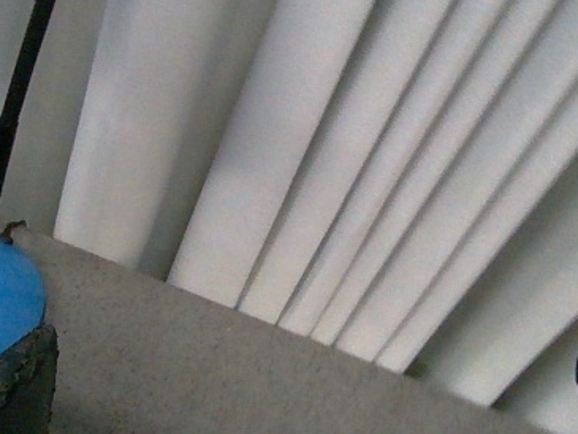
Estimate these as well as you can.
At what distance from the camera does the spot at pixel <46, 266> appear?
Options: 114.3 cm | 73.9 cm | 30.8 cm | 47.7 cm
47.7 cm

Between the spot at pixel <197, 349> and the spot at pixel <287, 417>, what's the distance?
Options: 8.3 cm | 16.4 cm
8.3 cm

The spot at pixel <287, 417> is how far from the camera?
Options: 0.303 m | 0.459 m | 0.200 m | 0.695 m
0.459 m

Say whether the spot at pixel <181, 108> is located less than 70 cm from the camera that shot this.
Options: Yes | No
Yes

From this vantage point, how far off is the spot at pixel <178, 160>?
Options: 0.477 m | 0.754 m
0.477 m

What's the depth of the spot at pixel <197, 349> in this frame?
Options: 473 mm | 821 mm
473 mm

